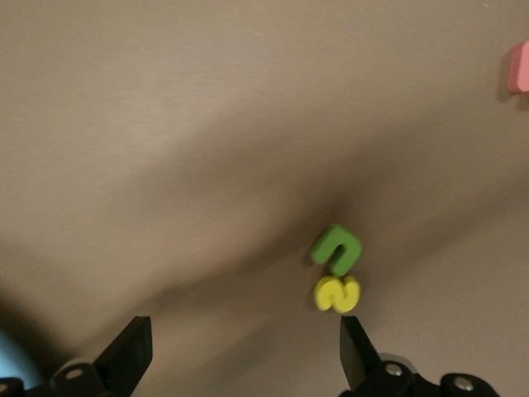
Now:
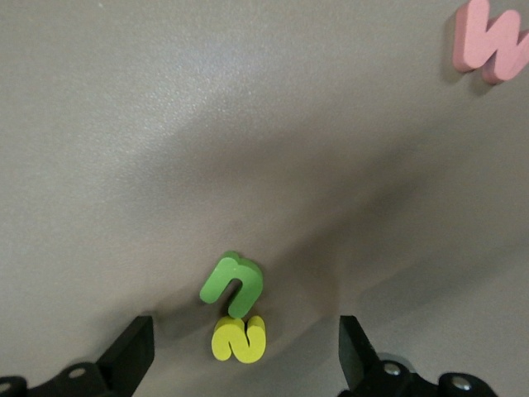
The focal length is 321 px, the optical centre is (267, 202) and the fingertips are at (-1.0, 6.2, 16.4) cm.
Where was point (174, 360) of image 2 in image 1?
[280, 310]
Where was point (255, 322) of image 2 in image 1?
[352, 279]
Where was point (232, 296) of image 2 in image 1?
[333, 259]
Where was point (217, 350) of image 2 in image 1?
[320, 302]
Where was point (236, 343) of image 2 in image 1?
[336, 296]
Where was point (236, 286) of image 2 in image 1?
[337, 251]
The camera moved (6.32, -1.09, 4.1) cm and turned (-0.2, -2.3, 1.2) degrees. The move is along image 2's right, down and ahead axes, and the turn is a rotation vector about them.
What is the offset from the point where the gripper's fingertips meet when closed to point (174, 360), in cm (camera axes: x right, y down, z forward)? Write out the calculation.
Same point in image 1: (280, 310)
Lens distortion: small
Corrected for the turn = (280, 310) rotated by (0.2, 2.3, -1.2) degrees = (295, 309)
Disparity in x = 295 - 174 = 121 px
Pixels from centre = 295 - 267 = 28 px
Depth = (focal length × move right - pixels from centre × move ahead) / disparity = (321 × 6.32 - 28 × 4.1) / 121 = (2028.72 - 114.8) / 121 = 1913.92 / 121 = 15.8 cm
Right of the camera = (x - centre x) × depth / focal length = (174 - 267) × 15.8 / 321 = -4.6 cm
Down from the camera = (y - centre y) × depth / focal length = (360 - 202) × 15.8 / 321 = 7.8 cm
From the fingertips = (right, down, depth) - fingertips = (-4.6, 7.8, 15.8) - (-1.0, 6.2, 16.4) = (-3.6, 1.6, -0.6) cm
Would the fingertips close on that exact spot? maybe
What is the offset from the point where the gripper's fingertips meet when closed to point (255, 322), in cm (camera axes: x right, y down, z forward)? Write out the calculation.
Same point in image 1: (352, 279)
Lens distortion: small
Corrected for the turn = (352, 279) rotated by (0.2, 2.3, -1.2) degrees = (367, 277)
Disparity in x = 367 - 255 = 112 px
Pixels from centre = 367 - 267 = 100 px
Depth = (focal length × move right - pixels from centre × move ahead) / disparity = (321 × 6.32 - 100 × 4.1) / 112 = (2028.72 - 410) / 112 = 1618.72 / 112 = 14.5 cm
Right of the camera = (x - centre x) × depth / focal length = (255 - 267) × 14.5 / 321 = -0.5 cm
Down from the camera = (y - centre y) × depth / focal length = (322 - 202) × 14.5 / 321 = 5.4 cm
From the fingertips = (right, down, depth) - fingertips = (-0.5, 5.4, 14.5) - (-1.0, 6.2, 16.4) = (0.5, -0.8, -1.9) cm
Would the fingertips close on that exact spot? yes
